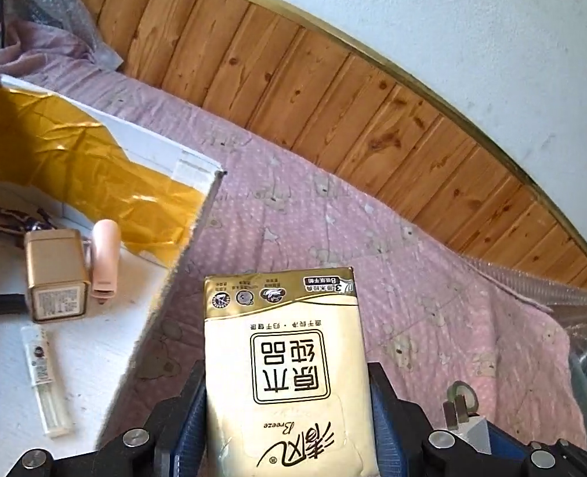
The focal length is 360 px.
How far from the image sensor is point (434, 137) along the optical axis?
0.567 metres

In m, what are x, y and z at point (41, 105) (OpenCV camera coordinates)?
(-0.191, -0.108, 0.214)

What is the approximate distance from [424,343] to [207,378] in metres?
0.380

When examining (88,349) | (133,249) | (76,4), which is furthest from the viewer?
(76,4)

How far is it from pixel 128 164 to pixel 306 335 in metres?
0.210

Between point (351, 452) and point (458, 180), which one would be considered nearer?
point (351, 452)

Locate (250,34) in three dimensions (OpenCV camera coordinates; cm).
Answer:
(-6.5, -32.9, 50.9)

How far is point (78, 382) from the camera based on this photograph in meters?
0.193

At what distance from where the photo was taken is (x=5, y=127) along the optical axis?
8.70 inches

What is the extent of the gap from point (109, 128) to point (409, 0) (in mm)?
479

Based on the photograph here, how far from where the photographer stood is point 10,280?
8.31 inches

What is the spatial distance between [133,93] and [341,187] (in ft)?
1.237

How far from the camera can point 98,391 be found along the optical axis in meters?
0.197

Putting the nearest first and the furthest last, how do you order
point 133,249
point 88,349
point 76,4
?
point 88,349
point 133,249
point 76,4

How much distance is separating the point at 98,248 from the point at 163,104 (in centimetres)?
36.1

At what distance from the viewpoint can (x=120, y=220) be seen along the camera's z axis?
27.6 centimetres

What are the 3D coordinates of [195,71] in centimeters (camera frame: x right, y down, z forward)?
(-16.2, -28.7, 55.2)

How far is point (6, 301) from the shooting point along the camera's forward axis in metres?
0.189

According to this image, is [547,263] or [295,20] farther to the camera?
[547,263]

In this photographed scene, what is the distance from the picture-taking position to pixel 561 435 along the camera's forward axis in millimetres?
432

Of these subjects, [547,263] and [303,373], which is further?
[547,263]

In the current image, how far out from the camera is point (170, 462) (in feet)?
0.208

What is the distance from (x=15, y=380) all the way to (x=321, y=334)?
0.208m
